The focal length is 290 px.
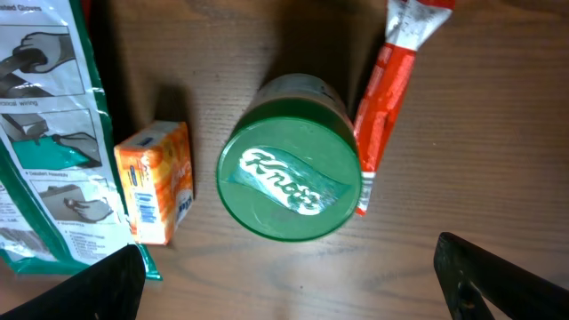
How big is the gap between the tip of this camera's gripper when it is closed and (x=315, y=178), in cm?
4.2

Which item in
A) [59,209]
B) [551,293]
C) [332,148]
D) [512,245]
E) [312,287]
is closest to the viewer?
[551,293]

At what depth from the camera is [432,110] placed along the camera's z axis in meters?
0.188

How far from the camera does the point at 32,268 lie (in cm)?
26.0

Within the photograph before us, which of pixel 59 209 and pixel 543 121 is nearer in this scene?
pixel 543 121

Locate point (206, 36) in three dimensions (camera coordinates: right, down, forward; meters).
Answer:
(-0.048, -0.078, 0.184)

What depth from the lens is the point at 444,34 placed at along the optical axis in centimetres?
16.7

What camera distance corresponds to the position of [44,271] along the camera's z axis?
0.857ft

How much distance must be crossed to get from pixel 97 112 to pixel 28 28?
5.3 cm

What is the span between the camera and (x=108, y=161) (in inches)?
7.54

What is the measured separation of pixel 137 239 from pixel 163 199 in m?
0.043

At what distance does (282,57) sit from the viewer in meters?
0.184

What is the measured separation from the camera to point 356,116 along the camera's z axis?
196 mm

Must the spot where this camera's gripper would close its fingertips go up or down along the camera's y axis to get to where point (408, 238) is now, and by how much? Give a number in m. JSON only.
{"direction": "down", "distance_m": 0.032}

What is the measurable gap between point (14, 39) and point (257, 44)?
0.132 meters

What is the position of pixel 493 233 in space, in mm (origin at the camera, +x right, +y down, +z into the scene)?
(168, 59, 226)

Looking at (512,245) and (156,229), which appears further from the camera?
(512,245)

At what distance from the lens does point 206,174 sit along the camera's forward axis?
23.2 centimetres

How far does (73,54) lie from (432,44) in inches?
8.27

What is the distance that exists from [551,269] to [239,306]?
28.3 centimetres

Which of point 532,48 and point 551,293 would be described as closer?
point 551,293

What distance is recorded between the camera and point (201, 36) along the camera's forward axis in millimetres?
184

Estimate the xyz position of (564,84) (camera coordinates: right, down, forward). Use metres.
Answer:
(0.170, -0.044, 0.172)

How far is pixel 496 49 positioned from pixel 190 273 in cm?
30.8

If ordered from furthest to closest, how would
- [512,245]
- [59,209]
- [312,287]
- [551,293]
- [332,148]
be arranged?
[312,287]
[512,245]
[59,209]
[332,148]
[551,293]

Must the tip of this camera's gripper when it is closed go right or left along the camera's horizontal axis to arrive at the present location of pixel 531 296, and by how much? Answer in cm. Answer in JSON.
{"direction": "right", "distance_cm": 5.2}

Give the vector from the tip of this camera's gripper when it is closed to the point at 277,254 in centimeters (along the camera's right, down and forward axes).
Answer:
(-0.3, 5.3, 16.9)
